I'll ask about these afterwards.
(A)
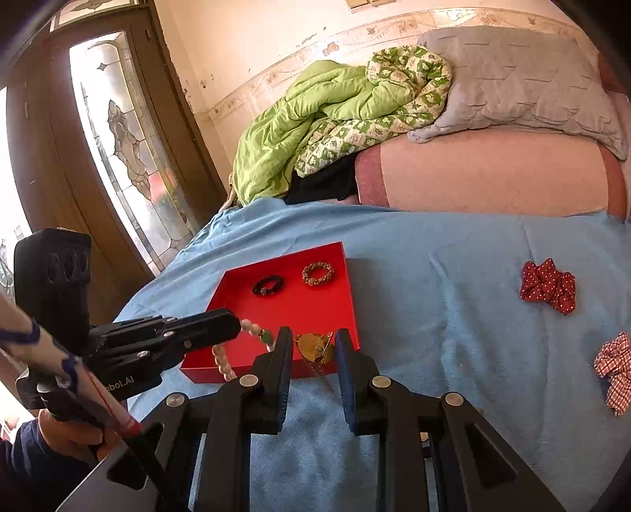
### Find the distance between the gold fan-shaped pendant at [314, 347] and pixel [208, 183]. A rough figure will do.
About 131 cm

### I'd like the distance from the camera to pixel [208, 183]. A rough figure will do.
About 118 cm

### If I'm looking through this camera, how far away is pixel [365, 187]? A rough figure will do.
About 62 cm

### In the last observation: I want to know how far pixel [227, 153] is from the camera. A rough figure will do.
About 121 cm

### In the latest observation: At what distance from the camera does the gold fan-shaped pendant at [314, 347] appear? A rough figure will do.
About 13 cm

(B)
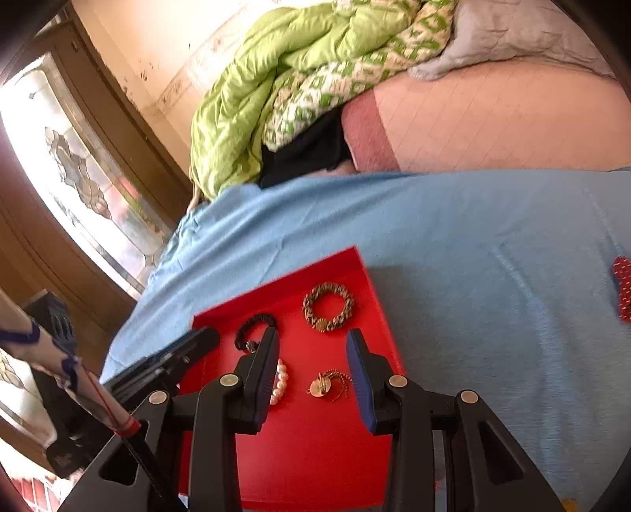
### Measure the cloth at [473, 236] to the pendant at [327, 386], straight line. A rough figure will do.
About 23 cm

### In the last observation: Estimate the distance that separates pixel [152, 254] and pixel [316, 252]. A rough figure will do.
About 91 cm

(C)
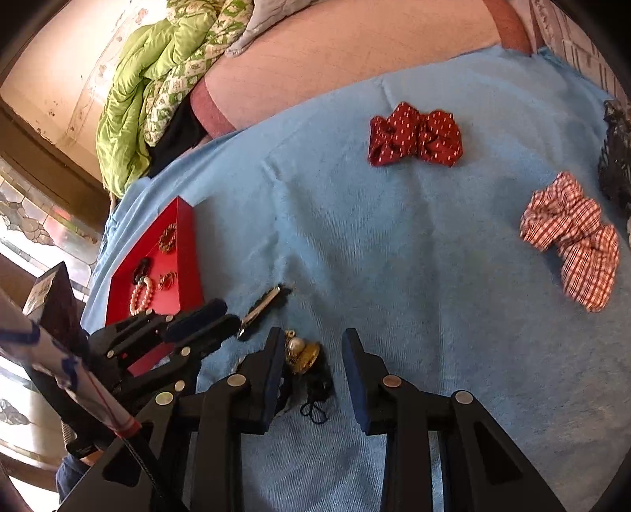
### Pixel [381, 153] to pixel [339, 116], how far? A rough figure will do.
About 15 cm

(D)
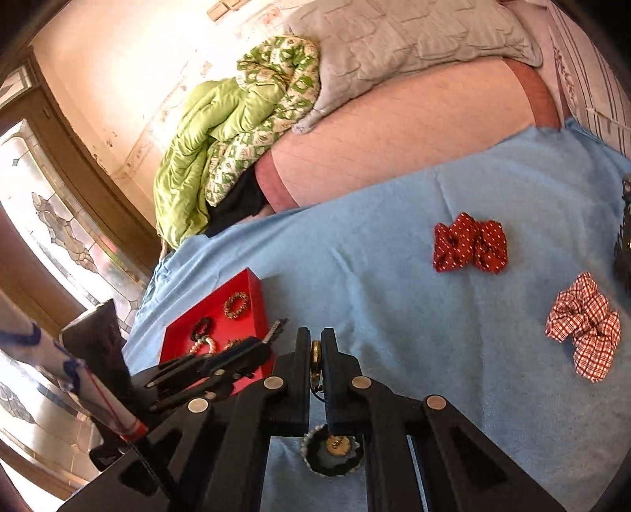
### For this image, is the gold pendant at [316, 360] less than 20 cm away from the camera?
Yes

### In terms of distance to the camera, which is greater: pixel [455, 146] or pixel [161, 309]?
Pixel [161, 309]

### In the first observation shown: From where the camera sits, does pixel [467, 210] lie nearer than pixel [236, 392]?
No

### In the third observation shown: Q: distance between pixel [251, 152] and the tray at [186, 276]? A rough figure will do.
About 24 cm

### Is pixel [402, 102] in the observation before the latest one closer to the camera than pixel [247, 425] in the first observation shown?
No

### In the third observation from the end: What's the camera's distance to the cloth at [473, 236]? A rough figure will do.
About 23 cm

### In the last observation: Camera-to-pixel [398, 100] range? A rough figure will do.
About 38 cm

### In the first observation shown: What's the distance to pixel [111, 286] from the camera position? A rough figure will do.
About 81 cm

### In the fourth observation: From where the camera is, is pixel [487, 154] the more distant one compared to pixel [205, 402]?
Yes

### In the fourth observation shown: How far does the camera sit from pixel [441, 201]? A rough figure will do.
About 32 cm

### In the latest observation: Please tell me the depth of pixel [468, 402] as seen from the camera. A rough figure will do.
About 15 cm

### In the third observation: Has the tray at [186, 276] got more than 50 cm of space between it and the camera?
No

